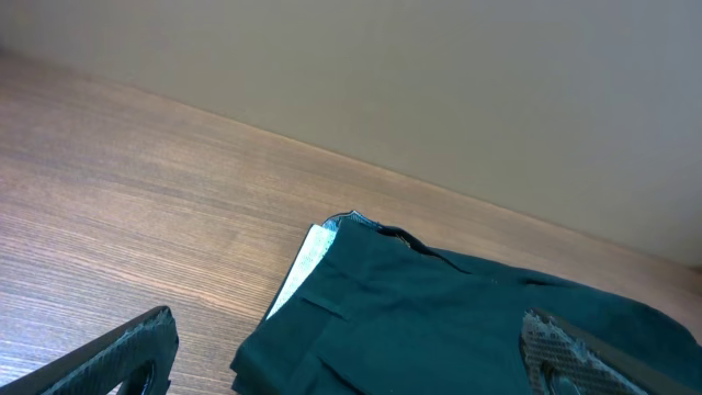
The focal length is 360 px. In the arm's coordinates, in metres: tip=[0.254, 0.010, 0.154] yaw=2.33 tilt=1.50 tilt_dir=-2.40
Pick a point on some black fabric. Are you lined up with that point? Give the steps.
Black fabric: at (359, 350)
Where the gripper would land, going straight down: below the picture
Offset right in the picture ≈ 0.059 m
Offset up in the picture ≈ 0.118 m
Picture right, in the arm's axes = (cos(yaw), sin(yaw)) = (cos(2.33), sin(2.33)) = (-0.688, 0.725)
Picture up, in the arm's axes = (-sin(yaw), cos(yaw)) = (-0.725, -0.688)
Move = offset right × picture right + offset up × picture up = 0.059 × (-0.688, 0.725) + 0.118 × (-0.725, -0.688) = (-0.126, -0.038) m
New position = tip + move = (0.254, 0.010) + (-0.126, -0.038) = (0.128, -0.028) m
Length of the move = √((-0.126)² + (-0.038)²) = 0.132 m
Lined up (within 0.02 m)? 0.132 ≥ 0.02, so no
